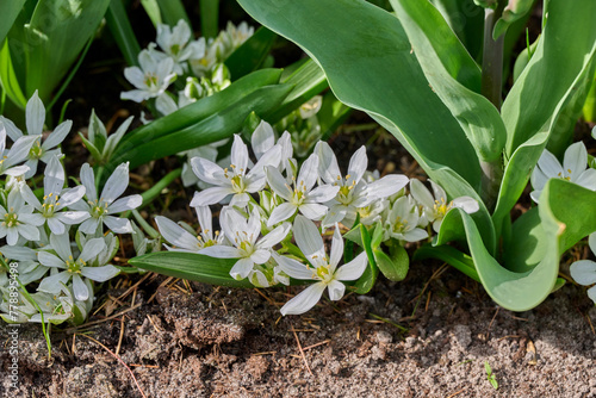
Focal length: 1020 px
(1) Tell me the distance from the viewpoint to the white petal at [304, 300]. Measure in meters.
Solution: 0.424
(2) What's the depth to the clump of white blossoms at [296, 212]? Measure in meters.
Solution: 0.443
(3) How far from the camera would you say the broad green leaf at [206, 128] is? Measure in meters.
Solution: 0.472
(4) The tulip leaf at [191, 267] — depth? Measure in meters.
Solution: 0.431
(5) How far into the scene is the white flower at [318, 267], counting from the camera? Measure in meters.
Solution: 0.427
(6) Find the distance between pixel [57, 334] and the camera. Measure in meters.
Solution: 0.455
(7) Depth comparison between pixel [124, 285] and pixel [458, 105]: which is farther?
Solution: pixel [124, 285]
